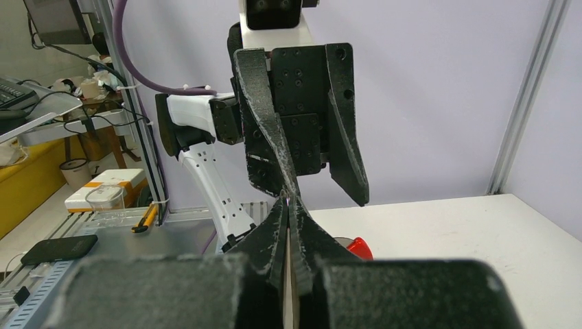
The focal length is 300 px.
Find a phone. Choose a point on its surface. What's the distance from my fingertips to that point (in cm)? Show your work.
Where the fingertips would meet: pixel (288, 202), depth: about 14.9 cm
Phone: pixel (65, 248), depth: about 72.2 cm
Forward = object depth - fingertip depth = 72.2 - 14.9 = 57.3 cm
Right of the fingertips: about -55.6 cm
Down from the fingertips: about 18.3 cm
Distance = sqrt(forward^2 + right^2 + down^2) = sqrt(57.3^2 + (-55.6)^2 + 18.3^2) = 81.9 cm
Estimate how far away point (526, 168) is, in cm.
82.9
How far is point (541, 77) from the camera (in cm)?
75.5
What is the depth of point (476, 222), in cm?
77.5
